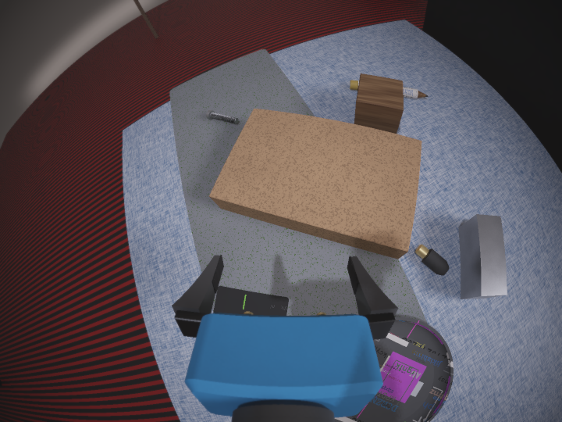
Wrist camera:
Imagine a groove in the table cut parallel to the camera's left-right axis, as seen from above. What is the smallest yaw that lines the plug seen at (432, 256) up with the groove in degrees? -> 44°
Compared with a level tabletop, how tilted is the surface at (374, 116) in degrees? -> 90°
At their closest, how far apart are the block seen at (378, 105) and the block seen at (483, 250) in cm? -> 15cm
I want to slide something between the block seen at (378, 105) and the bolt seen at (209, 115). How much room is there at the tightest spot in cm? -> 17cm
